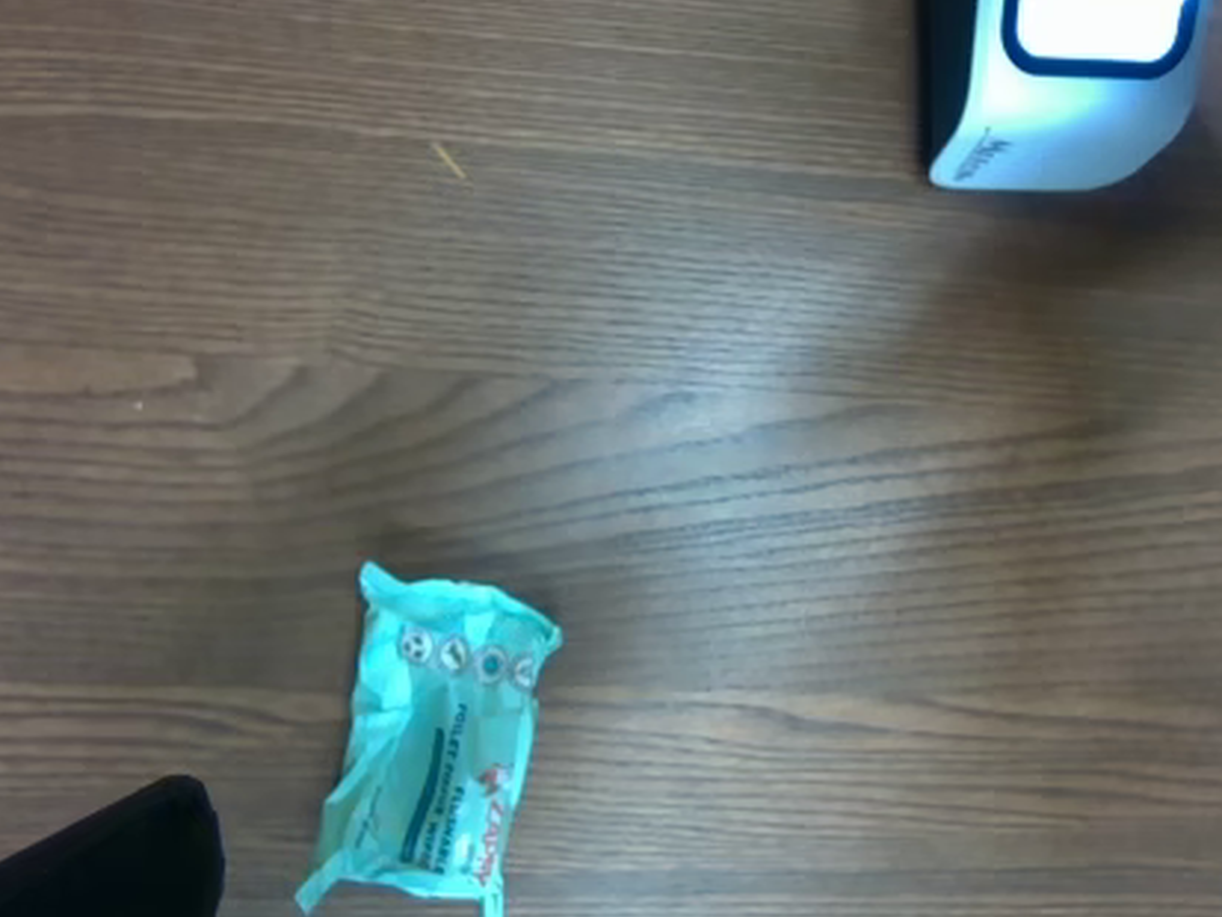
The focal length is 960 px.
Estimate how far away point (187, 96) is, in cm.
35.6
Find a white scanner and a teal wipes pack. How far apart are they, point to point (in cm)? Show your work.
White scanner: at (1060, 36), depth ≈ 33.7 cm
Teal wipes pack: at (457, 640), depth ≈ 35.1 cm
Gap in the image plane ≈ 30.5 cm
Depth gap = 35.1 - 33.7 = 1.4 cm
Total distance = √(gap in the image plane² + depth gap²) = √(30.5² + 1.4²) = 30.5 cm
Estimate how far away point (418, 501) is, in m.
0.369
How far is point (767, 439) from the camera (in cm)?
39.0
